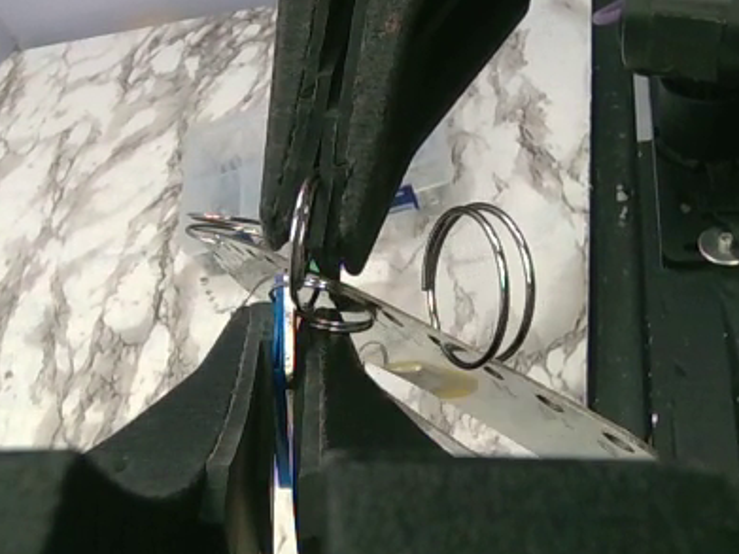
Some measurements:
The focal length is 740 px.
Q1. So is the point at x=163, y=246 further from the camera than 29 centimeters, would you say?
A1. Yes.

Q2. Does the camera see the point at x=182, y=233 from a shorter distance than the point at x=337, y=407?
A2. No.

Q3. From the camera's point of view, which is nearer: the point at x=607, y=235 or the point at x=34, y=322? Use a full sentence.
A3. Of the point at x=607, y=235 and the point at x=34, y=322, the lower depth value goes to the point at x=607, y=235.

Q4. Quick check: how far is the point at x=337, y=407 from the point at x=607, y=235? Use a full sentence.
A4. The straight-line distance between the point at x=337, y=407 and the point at x=607, y=235 is 41.8 centimeters.

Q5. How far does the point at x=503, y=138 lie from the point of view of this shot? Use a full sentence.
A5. Looking through the camera, the point at x=503, y=138 is about 55.5 centimeters away.

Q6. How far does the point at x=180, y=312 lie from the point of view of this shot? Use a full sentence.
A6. Judging by eye, the point at x=180, y=312 is 54.0 centimeters from the camera.

